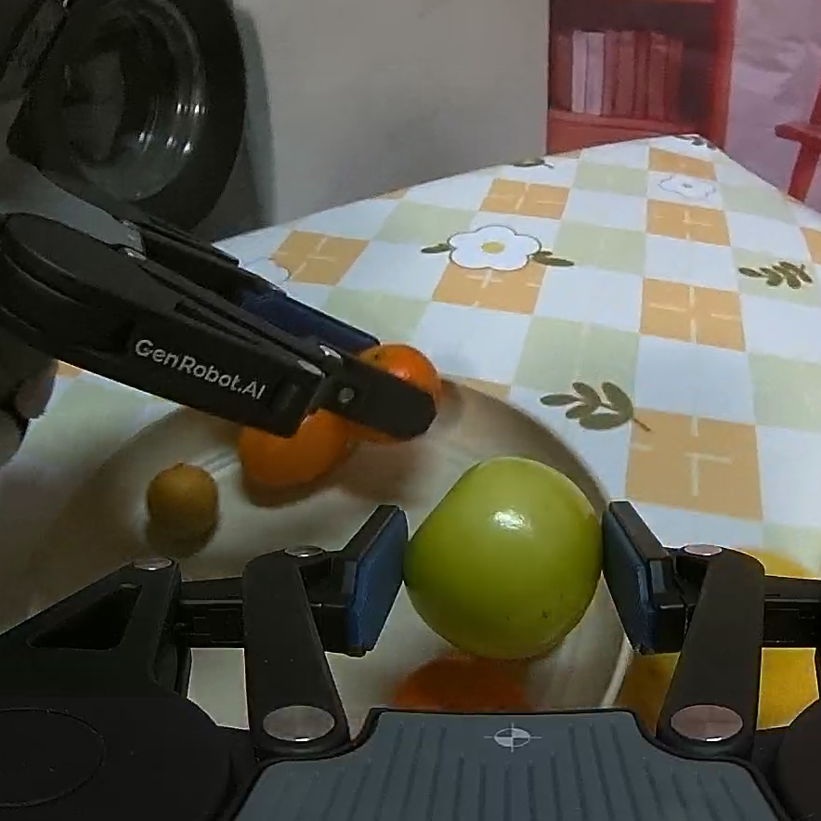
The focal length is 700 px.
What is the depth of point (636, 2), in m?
0.688
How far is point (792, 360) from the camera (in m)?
0.331
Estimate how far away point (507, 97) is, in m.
1.099
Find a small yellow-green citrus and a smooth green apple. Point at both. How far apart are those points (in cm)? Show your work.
Small yellow-green citrus: at (181, 499), depth ≈ 22.3 cm
Smooth green apple: at (504, 559), depth ≈ 12.3 cm
Gap in the image plane ≈ 11.5 cm
Depth gap = 22.3 − 12.3 = 10.0 cm
Total distance = √(gap in the image plane² + depth gap²) = √(11.5² + 10.0²) = 15.2 cm
